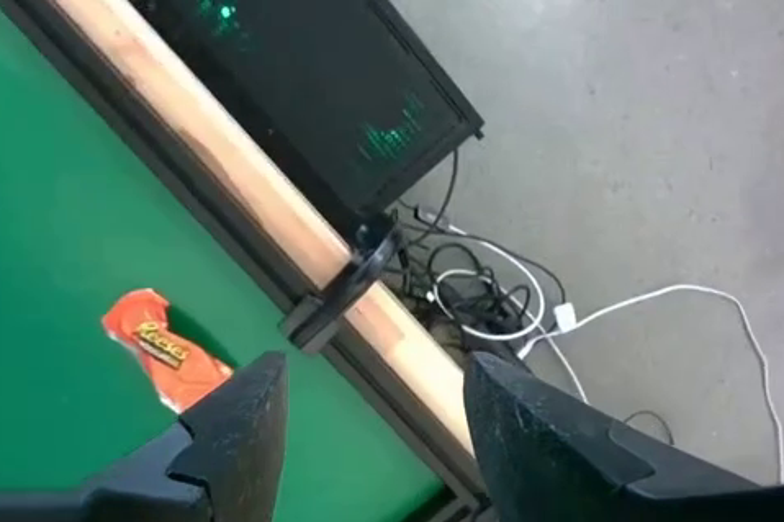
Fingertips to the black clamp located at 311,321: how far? around 6 inches
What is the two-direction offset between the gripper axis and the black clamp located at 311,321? left 1 inch, down 2 inches
